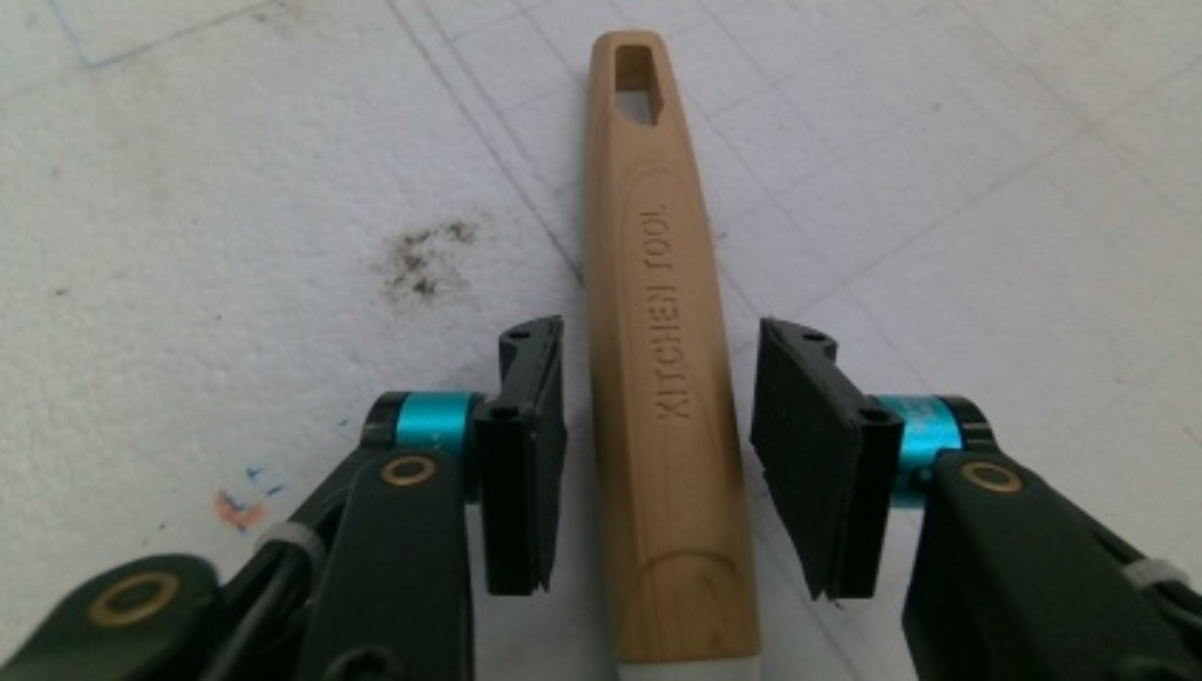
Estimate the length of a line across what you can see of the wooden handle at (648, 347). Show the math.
Actual size: about 1.9 cm
Edge pixels: (591, 352), (724, 341)
Size in pixels = sqrt((724 - 591)^2 + (352 - 341)^2) = 133 px
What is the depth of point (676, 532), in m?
0.08
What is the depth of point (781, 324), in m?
0.09
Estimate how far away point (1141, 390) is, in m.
0.12
